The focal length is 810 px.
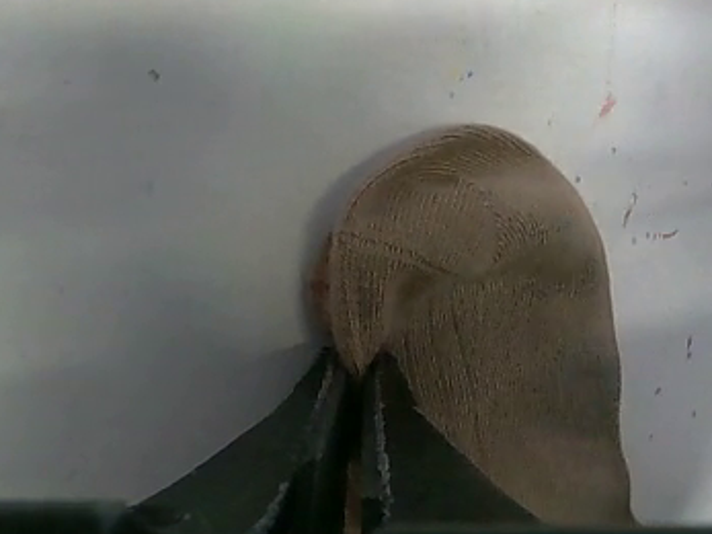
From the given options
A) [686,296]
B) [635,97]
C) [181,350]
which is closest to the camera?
[181,350]

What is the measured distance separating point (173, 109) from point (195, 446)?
5.7cm

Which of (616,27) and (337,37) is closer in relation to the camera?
(337,37)

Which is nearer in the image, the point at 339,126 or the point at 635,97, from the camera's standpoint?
the point at 339,126

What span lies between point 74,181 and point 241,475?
5.6 centimetres

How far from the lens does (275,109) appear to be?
0.136m

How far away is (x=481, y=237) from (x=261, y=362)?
5.0cm

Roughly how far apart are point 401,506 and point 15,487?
0.073 meters

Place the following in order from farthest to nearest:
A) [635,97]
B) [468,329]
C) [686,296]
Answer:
1. [686,296]
2. [635,97]
3. [468,329]

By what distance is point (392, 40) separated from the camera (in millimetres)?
146

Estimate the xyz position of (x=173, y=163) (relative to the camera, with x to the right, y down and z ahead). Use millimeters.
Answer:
(-29, -16, 128)

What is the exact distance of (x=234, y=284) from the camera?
13.8 cm

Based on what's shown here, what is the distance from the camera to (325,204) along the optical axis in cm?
14.5

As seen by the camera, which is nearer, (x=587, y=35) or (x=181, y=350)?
(x=181, y=350)

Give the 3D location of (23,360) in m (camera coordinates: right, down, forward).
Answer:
(-0.049, 0.014, 0.120)

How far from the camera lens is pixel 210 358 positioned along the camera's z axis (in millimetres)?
138

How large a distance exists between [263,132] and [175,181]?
1.7 cm

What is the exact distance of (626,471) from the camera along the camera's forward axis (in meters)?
0.207

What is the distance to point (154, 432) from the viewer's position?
0.135 m

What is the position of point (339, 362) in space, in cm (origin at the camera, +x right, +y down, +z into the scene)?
(-0.3, 1.6, 13.6)

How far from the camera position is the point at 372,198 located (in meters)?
0.146

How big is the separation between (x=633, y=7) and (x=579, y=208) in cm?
4.9

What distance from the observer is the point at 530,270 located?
0.551 feet
